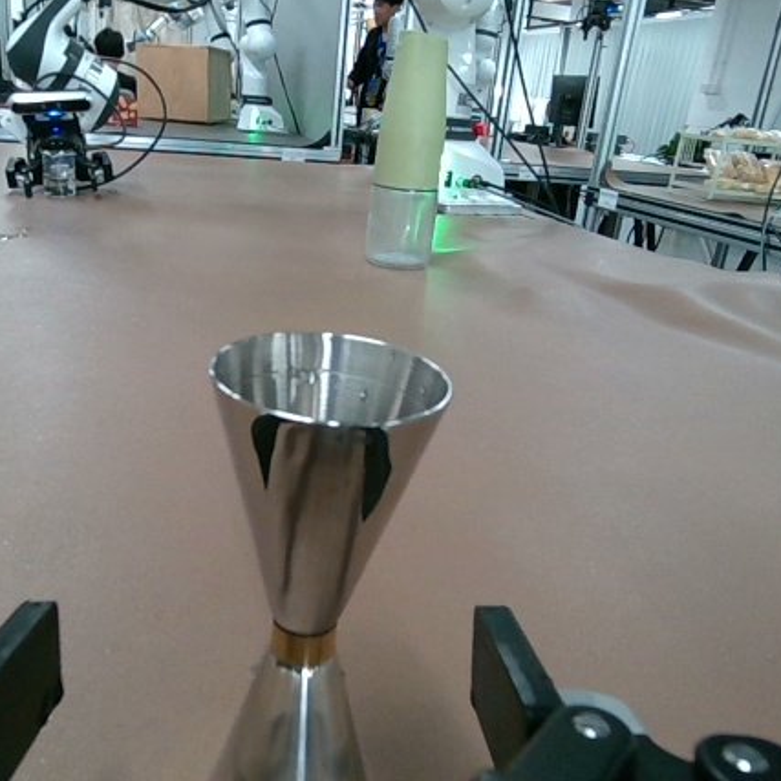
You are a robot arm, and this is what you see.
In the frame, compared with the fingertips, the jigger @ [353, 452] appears higher.
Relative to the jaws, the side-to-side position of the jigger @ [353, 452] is 1.7 centimeters to the right.
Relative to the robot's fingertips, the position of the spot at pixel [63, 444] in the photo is higher.
